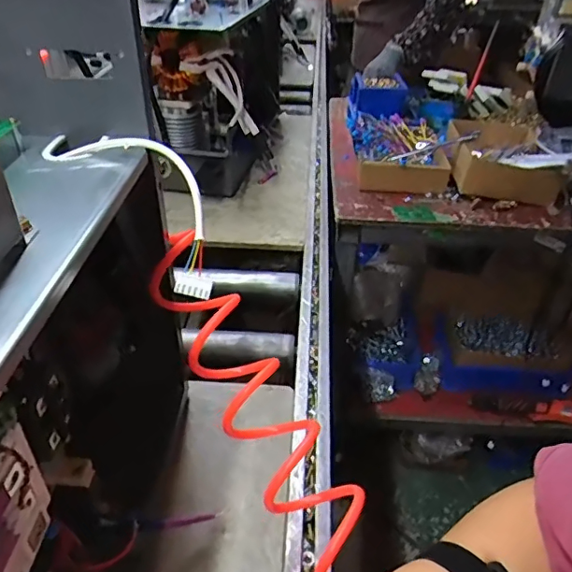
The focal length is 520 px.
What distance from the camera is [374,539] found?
1234mm

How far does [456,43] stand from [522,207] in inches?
51.91

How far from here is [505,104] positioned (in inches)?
46.25

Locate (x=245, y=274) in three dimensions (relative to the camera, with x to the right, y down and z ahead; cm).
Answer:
(-6.3, -1.8, 80.9)

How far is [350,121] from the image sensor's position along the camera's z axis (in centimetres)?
106.0

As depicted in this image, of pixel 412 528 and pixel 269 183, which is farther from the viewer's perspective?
pixel 412 528

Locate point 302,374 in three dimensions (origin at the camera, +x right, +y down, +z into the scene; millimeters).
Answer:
(19, 104, 618)

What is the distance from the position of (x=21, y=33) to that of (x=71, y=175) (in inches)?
4.59

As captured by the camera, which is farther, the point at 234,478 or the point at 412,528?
the point at 412,528

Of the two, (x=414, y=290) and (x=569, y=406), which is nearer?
(x=569, y=406)

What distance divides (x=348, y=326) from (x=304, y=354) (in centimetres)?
65.9

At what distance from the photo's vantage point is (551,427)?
43.83 inches

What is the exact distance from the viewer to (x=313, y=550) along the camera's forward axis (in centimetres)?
45.5

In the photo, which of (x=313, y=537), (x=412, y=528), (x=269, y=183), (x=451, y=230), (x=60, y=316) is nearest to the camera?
(x=60, y=316)

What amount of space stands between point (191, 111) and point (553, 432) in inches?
39.28

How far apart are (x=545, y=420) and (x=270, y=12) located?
43.94 inches

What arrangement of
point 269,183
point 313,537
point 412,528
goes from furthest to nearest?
point 412,528 → point 269,183 → point 313,537

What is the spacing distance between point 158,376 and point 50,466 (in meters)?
0.15

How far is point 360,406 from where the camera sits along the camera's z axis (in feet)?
4.06

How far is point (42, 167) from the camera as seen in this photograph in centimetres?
36.9

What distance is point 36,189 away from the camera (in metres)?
0.34

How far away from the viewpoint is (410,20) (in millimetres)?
1287

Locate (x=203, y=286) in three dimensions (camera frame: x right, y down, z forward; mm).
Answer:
(-56, 0, 351)
